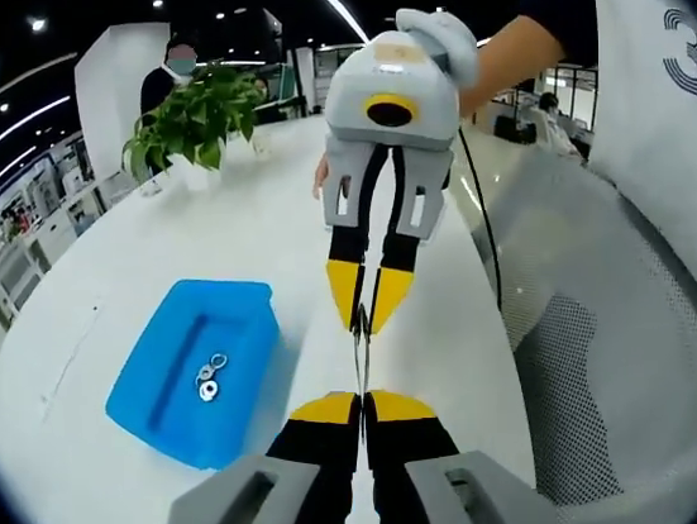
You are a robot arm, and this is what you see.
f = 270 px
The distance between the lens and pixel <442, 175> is 0.15 m.
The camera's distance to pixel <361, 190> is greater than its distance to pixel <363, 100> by 0.05 m.
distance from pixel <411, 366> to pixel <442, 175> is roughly 0.16 m
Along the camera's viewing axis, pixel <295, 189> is 0.56 m out.
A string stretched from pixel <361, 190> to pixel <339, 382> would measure 0.16 m.
